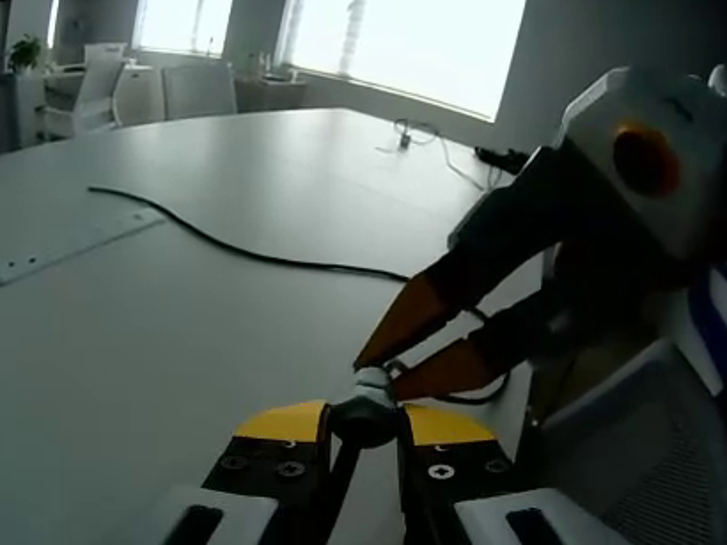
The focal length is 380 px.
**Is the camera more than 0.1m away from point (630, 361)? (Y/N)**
Y

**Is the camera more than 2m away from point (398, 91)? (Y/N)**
Y

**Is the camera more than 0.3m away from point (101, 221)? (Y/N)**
Y

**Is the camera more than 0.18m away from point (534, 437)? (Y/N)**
Y

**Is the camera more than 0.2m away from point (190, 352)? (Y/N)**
Y

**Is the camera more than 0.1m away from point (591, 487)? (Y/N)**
Y

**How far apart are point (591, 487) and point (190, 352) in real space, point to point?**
The distance is about 0.394m.

